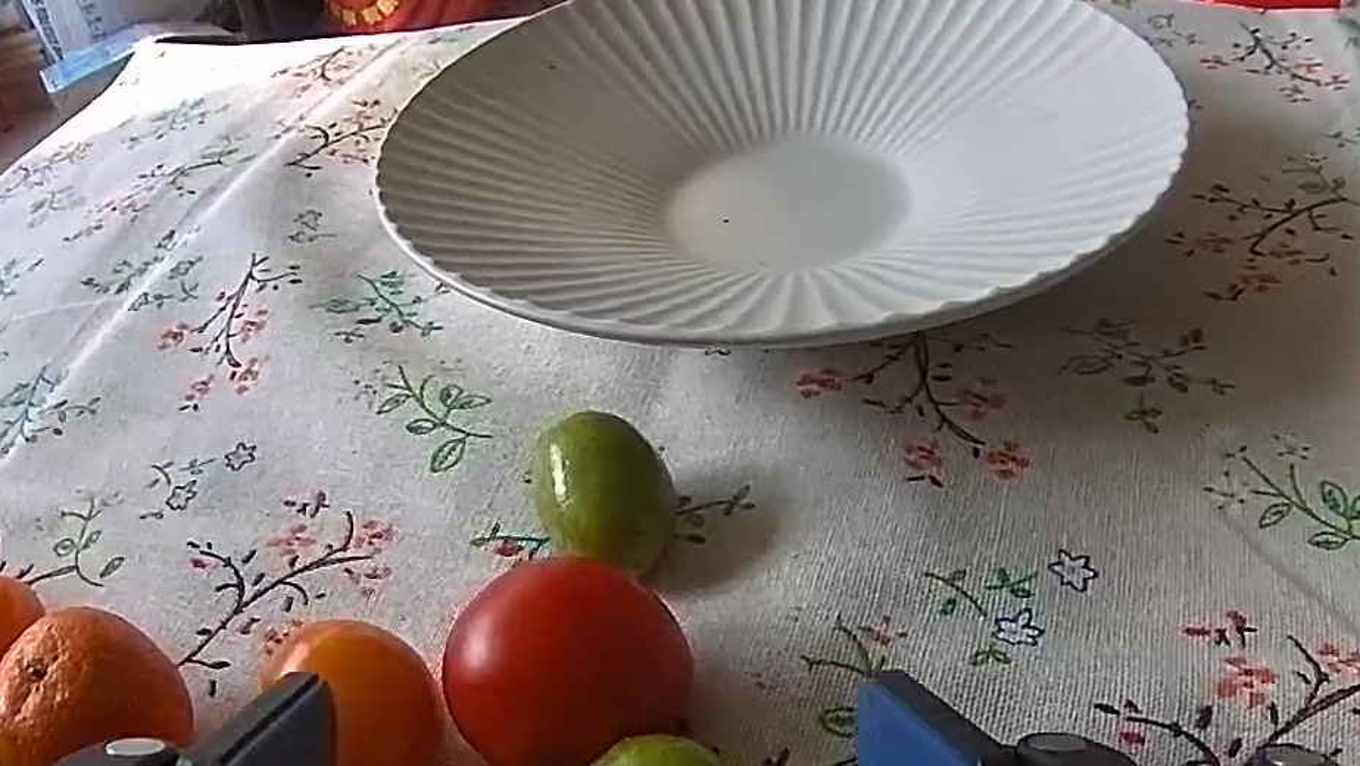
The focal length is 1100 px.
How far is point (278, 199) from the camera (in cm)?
36.2
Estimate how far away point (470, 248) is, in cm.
24.7
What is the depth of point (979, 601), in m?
0.185
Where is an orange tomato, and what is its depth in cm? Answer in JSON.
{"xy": [390, 713], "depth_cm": 17.7}
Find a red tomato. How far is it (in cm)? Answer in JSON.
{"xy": [562, 660], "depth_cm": 16.7}
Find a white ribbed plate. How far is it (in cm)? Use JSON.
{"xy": [774, 149], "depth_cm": 31.3}
